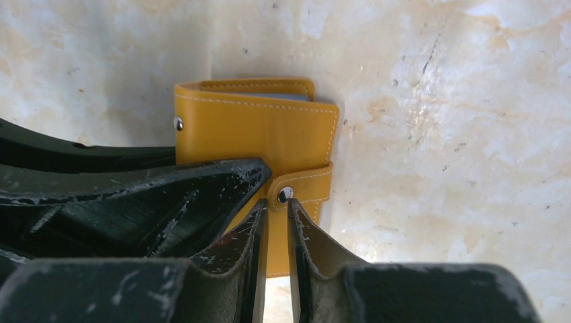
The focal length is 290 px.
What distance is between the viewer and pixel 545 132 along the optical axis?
145 mm

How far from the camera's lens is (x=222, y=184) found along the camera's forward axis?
0.133 meters

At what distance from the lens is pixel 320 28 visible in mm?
142

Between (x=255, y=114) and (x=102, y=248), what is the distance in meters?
0.084

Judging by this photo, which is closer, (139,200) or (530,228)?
(139,200)

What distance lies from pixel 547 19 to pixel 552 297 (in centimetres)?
16.7

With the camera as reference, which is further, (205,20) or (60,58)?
(60,58)

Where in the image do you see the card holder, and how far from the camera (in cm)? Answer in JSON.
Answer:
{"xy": [256, 131], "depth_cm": 13.7}

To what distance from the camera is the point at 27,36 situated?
16.6 centimetres

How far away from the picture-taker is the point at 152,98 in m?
0.169

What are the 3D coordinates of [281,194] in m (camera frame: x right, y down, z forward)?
(-0.002, 0.016, 0.150)

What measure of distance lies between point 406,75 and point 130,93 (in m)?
0.154

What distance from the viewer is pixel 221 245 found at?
85mm

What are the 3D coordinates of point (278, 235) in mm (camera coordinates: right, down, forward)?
(-4, 39, 158)

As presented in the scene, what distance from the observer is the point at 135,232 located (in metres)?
0.120

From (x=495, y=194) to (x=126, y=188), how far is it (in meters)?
0.185

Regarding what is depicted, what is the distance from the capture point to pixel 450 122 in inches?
5.90

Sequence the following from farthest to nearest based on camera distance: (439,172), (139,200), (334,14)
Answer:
1. (439,172)
2. (334,14)
3. (139,200)
